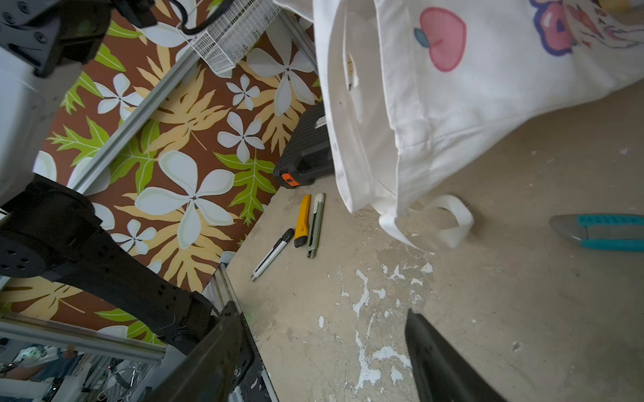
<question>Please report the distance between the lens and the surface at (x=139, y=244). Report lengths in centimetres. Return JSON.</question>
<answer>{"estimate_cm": 62.9}</answer>
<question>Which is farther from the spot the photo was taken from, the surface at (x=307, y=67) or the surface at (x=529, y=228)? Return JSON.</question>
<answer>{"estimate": "surface at (x=307, y=67)"}</answer>
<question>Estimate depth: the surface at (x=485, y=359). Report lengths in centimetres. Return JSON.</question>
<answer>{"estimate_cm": 22.7}</answer>
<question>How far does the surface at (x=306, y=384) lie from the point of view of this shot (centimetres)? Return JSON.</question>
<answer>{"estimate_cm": 34.0}</answer>
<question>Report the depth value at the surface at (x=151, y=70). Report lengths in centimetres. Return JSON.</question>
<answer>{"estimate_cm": 57.6}</answer>
